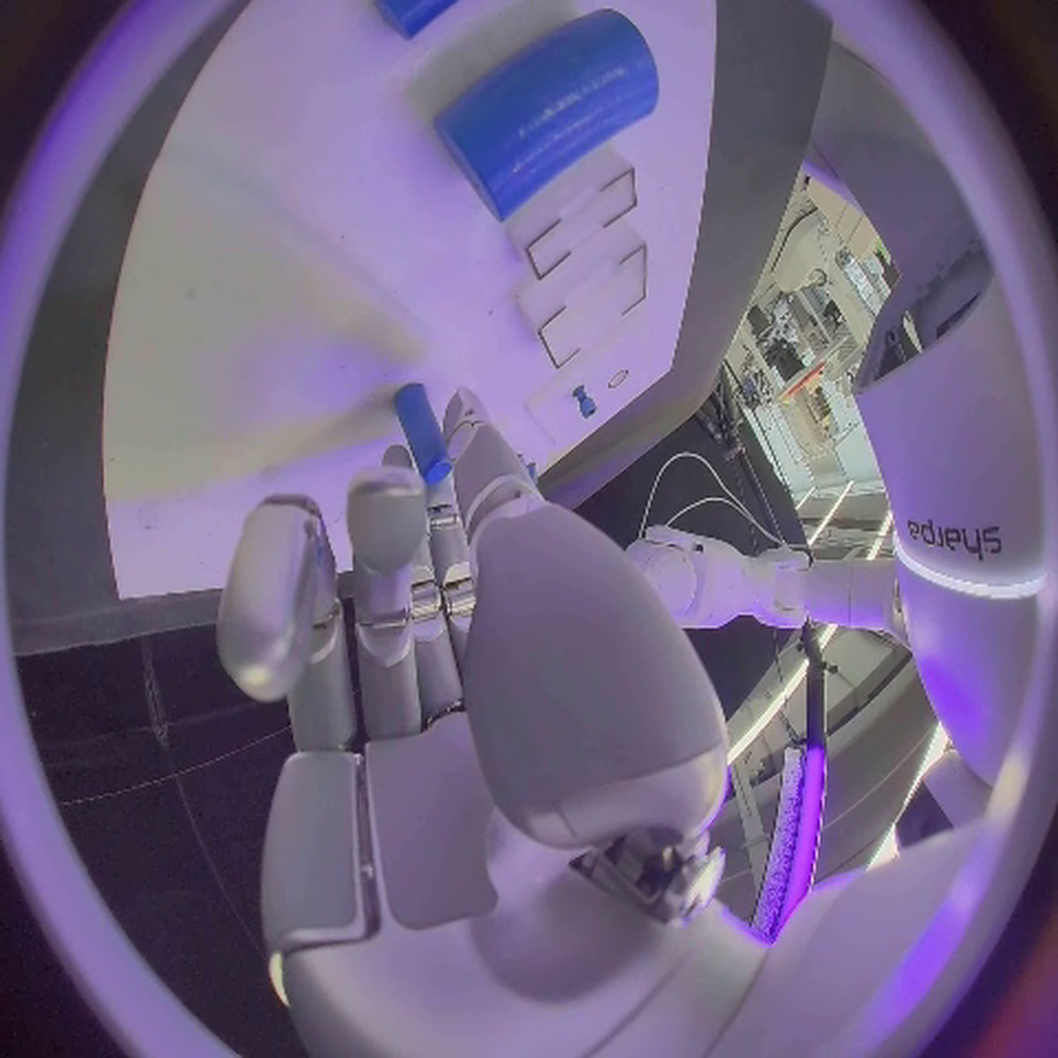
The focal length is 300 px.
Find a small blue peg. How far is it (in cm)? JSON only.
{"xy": [419, 430], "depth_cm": 12.6}
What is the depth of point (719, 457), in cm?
67.5
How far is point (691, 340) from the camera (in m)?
0.283
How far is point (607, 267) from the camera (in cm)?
12.2
